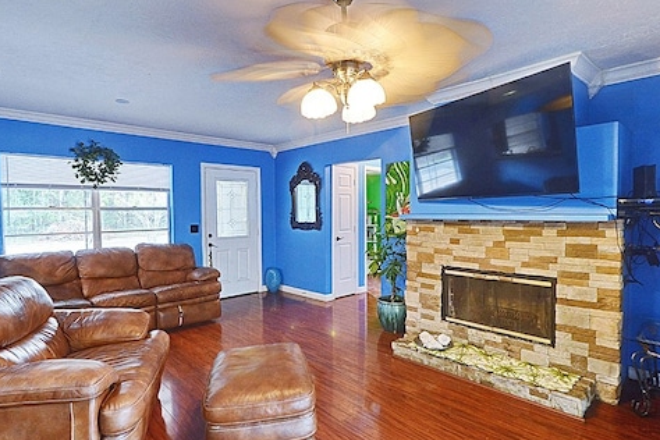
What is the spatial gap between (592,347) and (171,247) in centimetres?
436

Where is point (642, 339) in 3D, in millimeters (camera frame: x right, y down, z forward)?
(2014, 766, 2461)

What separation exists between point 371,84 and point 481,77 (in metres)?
1.46

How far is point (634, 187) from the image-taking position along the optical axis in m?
2.65

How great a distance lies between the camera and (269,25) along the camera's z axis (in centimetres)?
212

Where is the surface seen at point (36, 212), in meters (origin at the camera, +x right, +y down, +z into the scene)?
(-3.29, -0.09, 4.26)

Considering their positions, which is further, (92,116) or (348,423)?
(92,116)

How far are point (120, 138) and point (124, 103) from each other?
117 centimetres

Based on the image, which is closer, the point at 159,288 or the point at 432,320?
the point at 432,320

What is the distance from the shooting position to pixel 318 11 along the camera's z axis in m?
1.96

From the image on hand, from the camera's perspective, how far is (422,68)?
2.79 metres

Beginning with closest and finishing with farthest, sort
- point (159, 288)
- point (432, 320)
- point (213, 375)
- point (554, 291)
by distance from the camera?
point (213, 375) < point (554, 291) < point (432, 320) < point (159, 288)

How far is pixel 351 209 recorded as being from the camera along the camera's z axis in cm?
578

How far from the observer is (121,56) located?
8.42 feet

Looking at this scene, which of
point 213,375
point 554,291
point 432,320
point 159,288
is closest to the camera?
point 213,375

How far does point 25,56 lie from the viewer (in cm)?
257

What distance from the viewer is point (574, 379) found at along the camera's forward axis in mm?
2643

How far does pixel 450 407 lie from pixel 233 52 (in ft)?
9.00

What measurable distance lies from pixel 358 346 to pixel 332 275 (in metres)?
1.86

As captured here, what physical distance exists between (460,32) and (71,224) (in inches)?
180

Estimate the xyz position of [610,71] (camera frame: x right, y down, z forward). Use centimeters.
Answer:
(213, -113, 289)

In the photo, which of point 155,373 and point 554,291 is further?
point 554,291

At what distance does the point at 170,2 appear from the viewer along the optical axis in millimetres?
1893
